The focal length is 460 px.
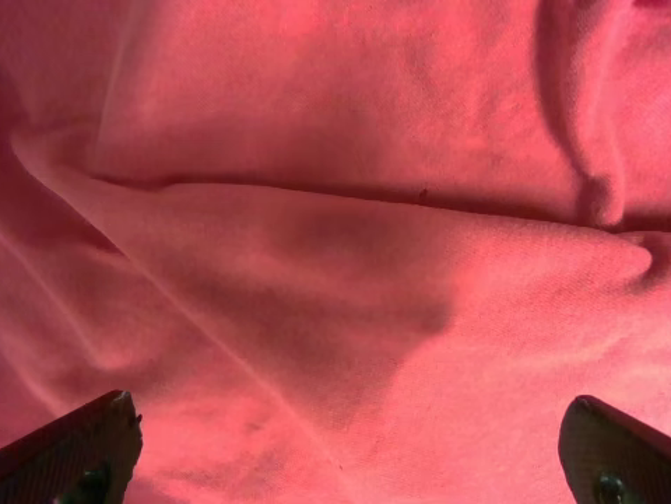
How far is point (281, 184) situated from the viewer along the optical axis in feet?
0.488

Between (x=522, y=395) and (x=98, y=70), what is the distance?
0.177 meters

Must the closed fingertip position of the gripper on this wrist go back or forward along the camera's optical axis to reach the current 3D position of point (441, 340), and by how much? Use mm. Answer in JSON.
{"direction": "forward", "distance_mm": 50}

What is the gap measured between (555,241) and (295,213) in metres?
0.082

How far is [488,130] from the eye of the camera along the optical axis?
0.135 meters

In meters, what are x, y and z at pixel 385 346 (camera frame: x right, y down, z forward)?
(0.016, 0.031, 0.149)

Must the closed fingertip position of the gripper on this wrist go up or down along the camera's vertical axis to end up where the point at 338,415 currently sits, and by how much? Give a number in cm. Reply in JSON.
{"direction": "down", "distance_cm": 2.1}

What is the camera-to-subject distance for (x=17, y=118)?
163 mm

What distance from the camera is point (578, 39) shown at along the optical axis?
12.8 cm

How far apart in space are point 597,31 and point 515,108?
3.0cm

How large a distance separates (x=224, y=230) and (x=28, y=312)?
8.5 centimetres

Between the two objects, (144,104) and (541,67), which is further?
(144,104)

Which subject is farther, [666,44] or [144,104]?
[144,104]

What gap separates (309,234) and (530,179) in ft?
0.232

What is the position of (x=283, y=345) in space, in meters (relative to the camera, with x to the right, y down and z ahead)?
(-0.018, 0.032, 0.155)

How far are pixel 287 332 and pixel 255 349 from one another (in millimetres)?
13

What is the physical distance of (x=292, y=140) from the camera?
5.76 inches

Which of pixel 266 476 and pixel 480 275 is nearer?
pixel 480 275

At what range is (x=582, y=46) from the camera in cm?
12.8

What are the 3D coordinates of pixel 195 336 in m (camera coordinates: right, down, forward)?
(-0.049, 0.030, 0.161)

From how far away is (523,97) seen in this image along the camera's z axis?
0.132m

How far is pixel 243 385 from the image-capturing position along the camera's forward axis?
0.160 metres

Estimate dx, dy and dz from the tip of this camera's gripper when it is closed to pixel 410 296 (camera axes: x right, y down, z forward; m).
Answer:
(0.021, -0.020, 0.051)

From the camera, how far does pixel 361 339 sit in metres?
0.150

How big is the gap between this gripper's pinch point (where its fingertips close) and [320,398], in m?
0.062
